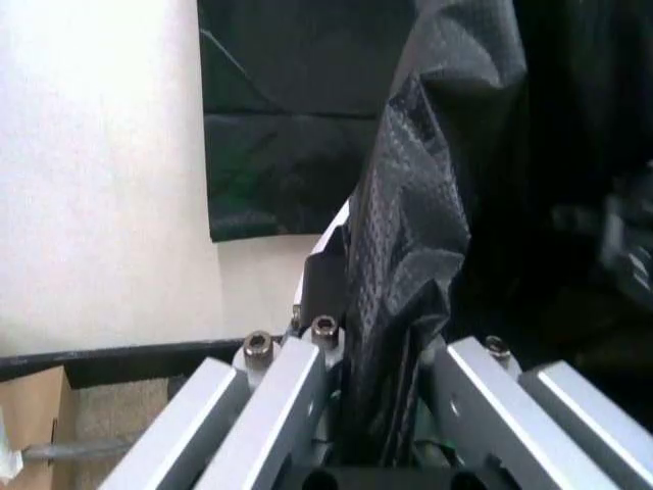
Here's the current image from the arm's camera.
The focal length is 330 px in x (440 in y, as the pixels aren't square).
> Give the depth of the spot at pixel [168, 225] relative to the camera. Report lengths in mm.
428 mm
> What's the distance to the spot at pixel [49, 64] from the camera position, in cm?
32.9 cm
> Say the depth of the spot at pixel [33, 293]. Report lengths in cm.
41.9 cm
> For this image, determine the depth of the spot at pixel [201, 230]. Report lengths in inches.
17.5 in
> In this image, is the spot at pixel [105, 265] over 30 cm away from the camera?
yes
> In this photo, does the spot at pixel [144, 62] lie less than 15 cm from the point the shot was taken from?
no
